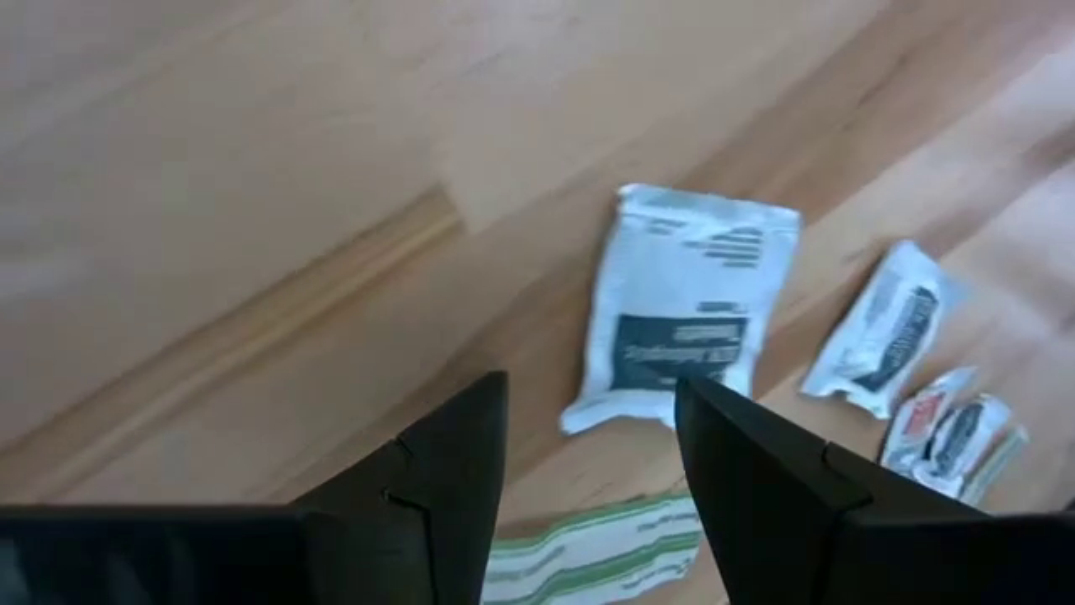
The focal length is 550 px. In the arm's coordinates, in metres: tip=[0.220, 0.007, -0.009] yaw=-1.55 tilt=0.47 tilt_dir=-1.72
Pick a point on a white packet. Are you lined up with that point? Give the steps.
White packet: pixel (682, 306)
Where the gripper would land: (591, 402)
Error right in the image ≈ 0.019 m
Error up in the image ≈ 0.018 m
Image right, in the arm's axes = (cos(yaw), sin(yaw)) = (cos(-1.55), sin(-1.55)) = (0.021, -1.000)
Image up, in the arm's axes = (-sin(yaw), cos(yaw)) = (1.000, 0.021)
Move = error right × image right + error up × image up = 0.019 × (0.021, -1.000) + 0.018 × (1.000, 0.021) = (0.018, -0.019) m
New position = tip + move = (0.220, 0.007) + (0.018, -0.019) = (0.238, -0.012) m
Distance to move = √(0.018² + (-0.019)²) = 0.026 m
Lined up (within 0.02 m)? 0.026 ≥ 0.02, so no
